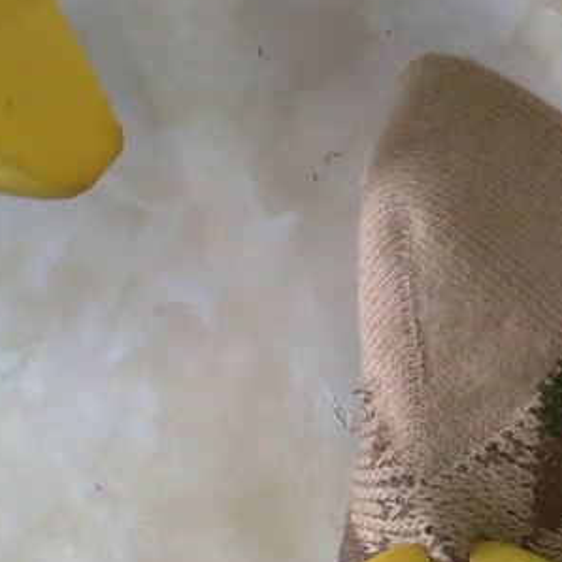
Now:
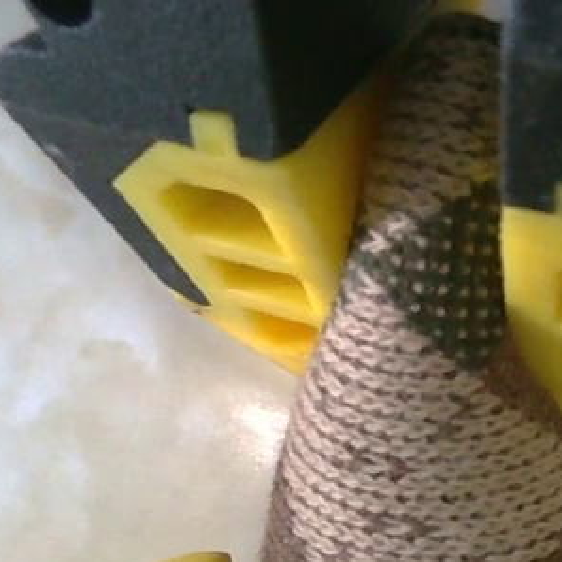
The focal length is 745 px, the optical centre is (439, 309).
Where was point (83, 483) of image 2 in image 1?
[153, 405]
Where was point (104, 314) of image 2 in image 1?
[170, 282]
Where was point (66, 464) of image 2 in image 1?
[141, 392]
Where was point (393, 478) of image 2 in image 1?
moved
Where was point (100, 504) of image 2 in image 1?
[165, 420]
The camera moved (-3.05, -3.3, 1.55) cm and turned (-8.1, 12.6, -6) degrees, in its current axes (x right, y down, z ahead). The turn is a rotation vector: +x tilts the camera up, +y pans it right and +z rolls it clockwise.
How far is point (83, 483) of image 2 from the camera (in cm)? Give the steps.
Same point in image 1: (153, 405)
Lens distortion: small
With the camera's turn undone = (153, 405) rotated by (8.1, -12.6, 6) degrees = (-58, 261)
Disparity in y = 261 - 483 = -222 px
Pixels from centre = 261 - 309 = -48 px
Depth = (focal length * move down - pixels from centre * move ahead) / disparity = (745 * (-3.3) - (-48) * 1.55) / (-222) = (-2458.5 - (-74.4)) / (-222) = -2384.1 / (-222) = 10.7 cm
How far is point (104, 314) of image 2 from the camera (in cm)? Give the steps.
Same point in image 1: (170, 282)
Lens distortion: small
With the camera's turn undone = (170, 282) rotated by (8.1, -12.6, 6) degrees = (-31, 124)
Disparity in y = 124 - 314 = -190 px
Pixels from centre = 124 - 309 = -185 px
Depth = (focal length * move down - pixels from centre * move ahead) / disparity = (745 * (-3.3) - (-185) * 1.55) / (-190) = (-2458.5 - (-286.75)) / (-190) = -2171.75 / (-190) = 11.4 cm
